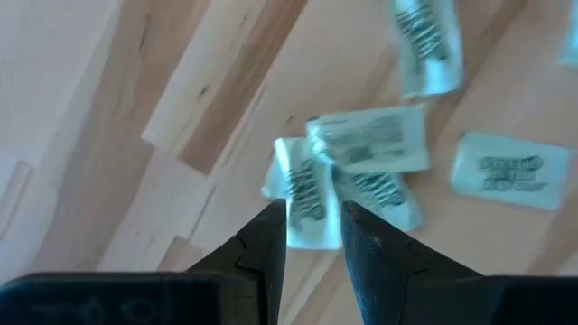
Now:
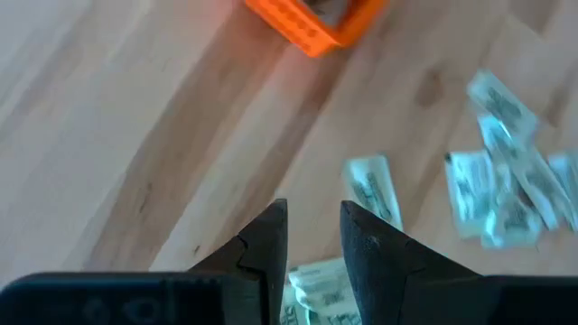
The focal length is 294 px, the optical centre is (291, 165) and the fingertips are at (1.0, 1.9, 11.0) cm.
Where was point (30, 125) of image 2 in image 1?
out of view
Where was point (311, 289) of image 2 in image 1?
[333, 139]
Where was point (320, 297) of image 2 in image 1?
[344, 150]
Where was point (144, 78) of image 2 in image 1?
out of view
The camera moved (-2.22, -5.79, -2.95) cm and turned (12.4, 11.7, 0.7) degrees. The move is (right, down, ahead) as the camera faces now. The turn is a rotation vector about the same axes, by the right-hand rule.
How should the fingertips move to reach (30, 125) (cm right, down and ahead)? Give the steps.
Match in image 1: out of view, so can't triangulate
Depth ≈ 17.1 cm
Right of the camera ≈ -15.4 cm
Down from the camera ≈ -2.4 cm
Offset = (right, down, depth) − fingertips = (-15.4, -2.4, 17.1) − (1.0, 1.9, 11.0) = (-16.4, -4.3, 6.1) cm
If I closed now, would that point be between the fingertips? no
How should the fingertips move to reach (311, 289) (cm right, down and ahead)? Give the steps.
Match in image 1: (333, 139)
Lens distortion: small
Corrected for the turn = (333, 139) rotated by (-12.4, -11.7, -0.7) degrees = (273, 203)
Shift in y = 203 − 289 = -86 px
Pixels from centre = 203 − 165 = 38 px
Depth = (focal length × move down − pixels from centre × move ahead) / shift = (294 × (-5.79) − 38 × (-2.95)) / (-86) = (-1702.26 − (-112.1)) / (-86) = -1590.16 / (-86) = 18.5 cm
Right of the camera = (x − centre x) × depth / focal length = (311 − 291) × 18.5 / 294 = 1.3 cm
Down from the camera = (y − centre y) × depth / focal length = (289 − 165) × 18.5 / 294 = 7.8 cm
Offset = (right, down, depth) − fingertips = (1.3, 7.8, 18.5) − (1.0, 1.9, 11.0) = (0.3, 5.9, 7.5) cm
If I closed now, would that point be between the fingertips? no
